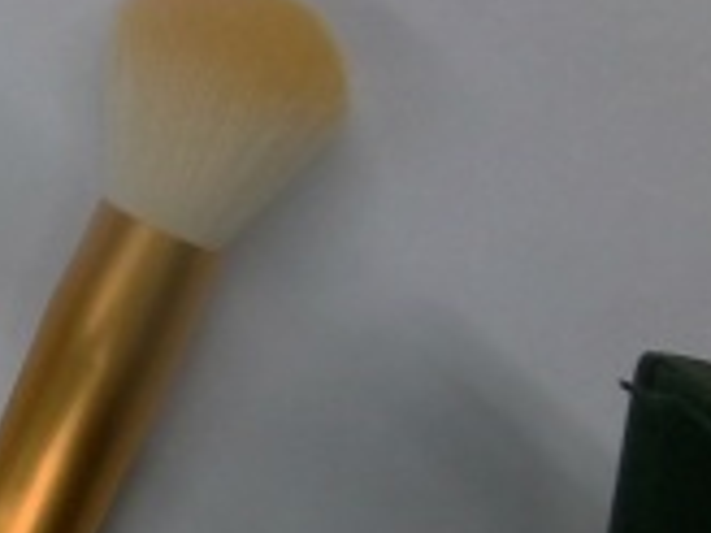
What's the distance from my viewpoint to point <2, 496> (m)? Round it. 0.11 metres
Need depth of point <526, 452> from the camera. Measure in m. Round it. 0.14 metres
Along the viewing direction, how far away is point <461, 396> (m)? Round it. 0.13 metres
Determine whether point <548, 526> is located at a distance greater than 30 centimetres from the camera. No
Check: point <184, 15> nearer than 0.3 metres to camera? Yes
